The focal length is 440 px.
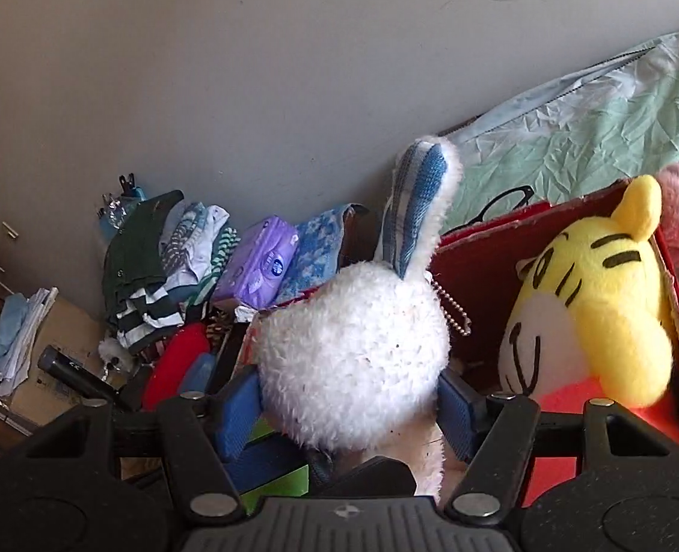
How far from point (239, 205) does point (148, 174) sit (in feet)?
0.74

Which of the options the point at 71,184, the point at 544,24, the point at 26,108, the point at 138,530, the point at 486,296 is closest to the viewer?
the point at 138,530

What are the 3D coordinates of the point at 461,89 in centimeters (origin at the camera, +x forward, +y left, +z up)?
(57.6, -17.0, 26.1)

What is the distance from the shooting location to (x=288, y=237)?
713 mm

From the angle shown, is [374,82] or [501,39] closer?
[501,39]

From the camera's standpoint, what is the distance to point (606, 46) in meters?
0.45

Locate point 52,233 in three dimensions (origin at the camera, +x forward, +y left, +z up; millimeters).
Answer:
(1280, 961, 135)

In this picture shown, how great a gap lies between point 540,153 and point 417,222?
0.40m

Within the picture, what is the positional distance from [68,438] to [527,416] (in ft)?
0.31

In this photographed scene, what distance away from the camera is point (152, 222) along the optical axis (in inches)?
28.72

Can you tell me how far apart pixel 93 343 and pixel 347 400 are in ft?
4.04

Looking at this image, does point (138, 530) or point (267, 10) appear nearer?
point (138, 530)

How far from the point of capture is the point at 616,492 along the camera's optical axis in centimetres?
5.4

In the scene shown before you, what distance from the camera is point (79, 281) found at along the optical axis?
1484 mm

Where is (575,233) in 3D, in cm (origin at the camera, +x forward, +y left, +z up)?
(18.3, -10.6, 1.9)

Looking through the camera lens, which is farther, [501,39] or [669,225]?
[501,39]

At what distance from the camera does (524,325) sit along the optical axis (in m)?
0.20

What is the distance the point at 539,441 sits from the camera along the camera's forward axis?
0.279 ft

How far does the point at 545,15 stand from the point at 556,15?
0.01 metres

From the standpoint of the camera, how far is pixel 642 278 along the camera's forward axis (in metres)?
0.15

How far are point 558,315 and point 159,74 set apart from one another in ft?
2.48

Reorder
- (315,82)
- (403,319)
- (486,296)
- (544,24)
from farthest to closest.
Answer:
(315,82) > (544,24) > (486,296) > (403,319)

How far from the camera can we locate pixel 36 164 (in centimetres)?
100.6
